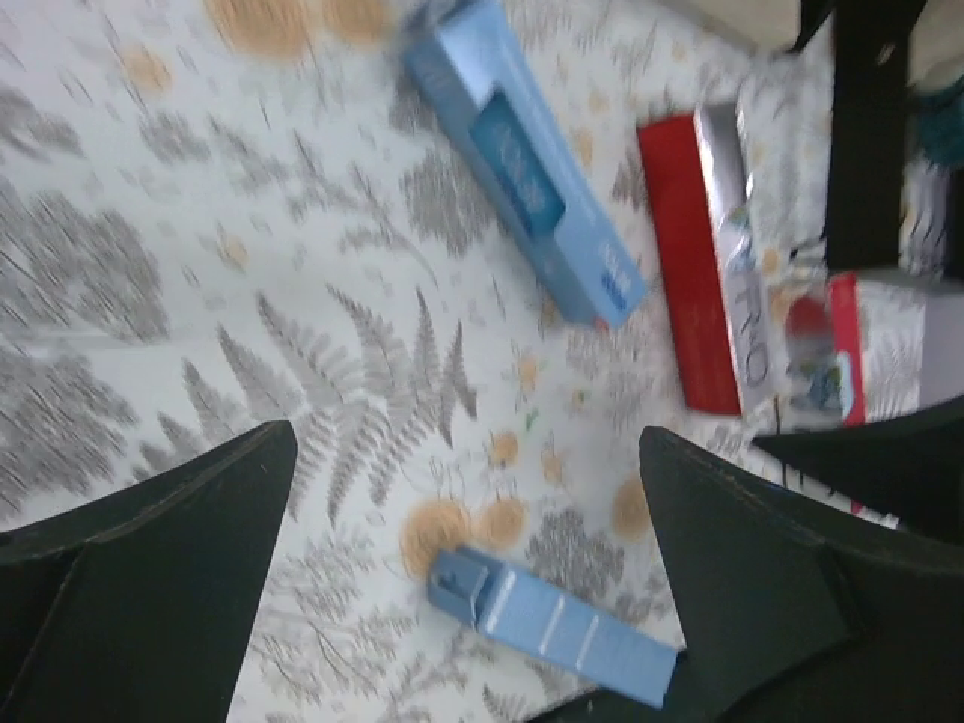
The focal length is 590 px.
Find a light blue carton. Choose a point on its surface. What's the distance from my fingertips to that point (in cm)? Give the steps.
Where the fingertips would meet: pixel (464, 438), depth ≈ 14.9 cm
Light blue carton: pixel (463, 59), depth ≈ 23.1 cm
Forward = object depth − fingertip depth = 23.1 − 14.9 = 8.2 cm
Right of the fingertips ≈ -0.1 cm
Down from the fingertips ≈ -13.9 cm
Distance = √(forward² + right² + down²) = √(8.2² + (-0.1)² + (-13.9)²) = 16.1 cm
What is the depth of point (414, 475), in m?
0.277
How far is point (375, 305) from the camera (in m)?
0.260
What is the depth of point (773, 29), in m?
0.388
